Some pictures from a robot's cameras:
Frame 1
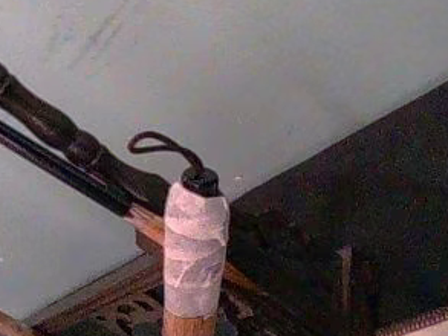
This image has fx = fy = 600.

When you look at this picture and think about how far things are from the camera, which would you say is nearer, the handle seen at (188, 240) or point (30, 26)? handle seen at (188, 240)
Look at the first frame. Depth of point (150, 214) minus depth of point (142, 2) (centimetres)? -13.7
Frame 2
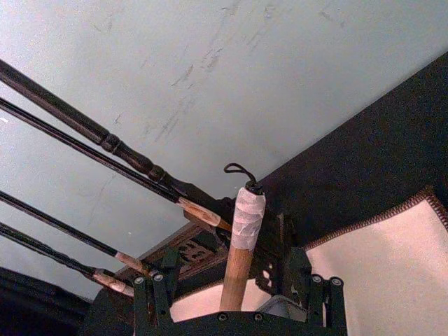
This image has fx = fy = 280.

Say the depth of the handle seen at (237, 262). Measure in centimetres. 13.5
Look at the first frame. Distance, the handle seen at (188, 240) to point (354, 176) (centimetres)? 25.4
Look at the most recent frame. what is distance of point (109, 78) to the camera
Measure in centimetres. 34.6
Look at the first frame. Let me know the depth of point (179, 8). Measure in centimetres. 34.9
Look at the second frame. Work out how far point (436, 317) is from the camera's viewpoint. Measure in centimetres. 15.9
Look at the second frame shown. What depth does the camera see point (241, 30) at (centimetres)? 28.4
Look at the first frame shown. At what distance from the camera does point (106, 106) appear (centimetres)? 41.8
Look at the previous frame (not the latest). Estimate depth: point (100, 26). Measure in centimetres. 36.8
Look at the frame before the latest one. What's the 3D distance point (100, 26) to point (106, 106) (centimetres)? 6.7
